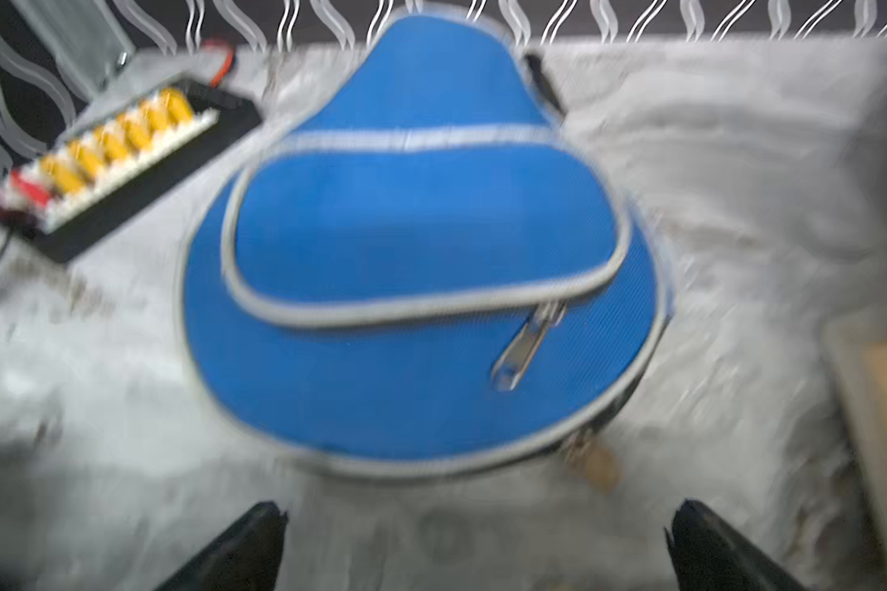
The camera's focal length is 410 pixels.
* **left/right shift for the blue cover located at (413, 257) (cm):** 2.4 to the left
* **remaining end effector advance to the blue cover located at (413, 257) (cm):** 6.9
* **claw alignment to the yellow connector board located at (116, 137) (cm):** 20.7 to the left and 6.2 up
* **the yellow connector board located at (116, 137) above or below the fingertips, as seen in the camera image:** above
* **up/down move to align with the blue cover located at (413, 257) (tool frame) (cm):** 3.8 up
